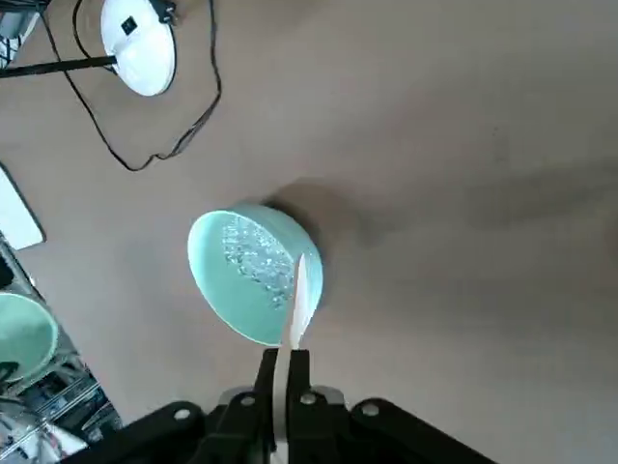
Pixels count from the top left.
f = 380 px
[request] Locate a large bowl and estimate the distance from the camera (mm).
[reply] (239, 279), 561mm
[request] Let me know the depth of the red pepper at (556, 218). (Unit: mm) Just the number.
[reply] not in view
